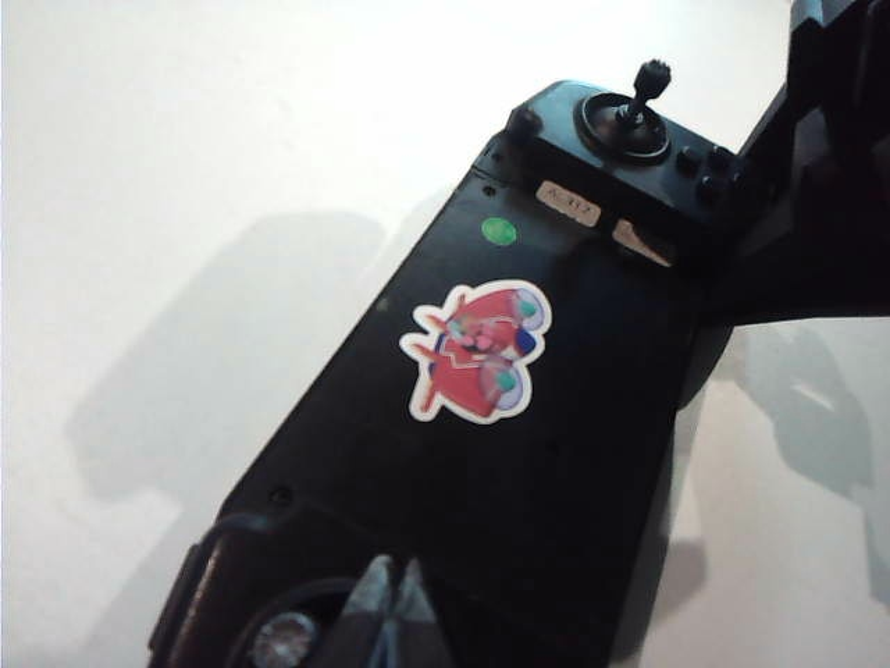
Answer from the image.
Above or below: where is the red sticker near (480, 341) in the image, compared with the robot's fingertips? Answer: above
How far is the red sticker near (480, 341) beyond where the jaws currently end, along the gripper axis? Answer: about 2.7 inches
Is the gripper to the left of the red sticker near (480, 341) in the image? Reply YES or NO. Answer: YES
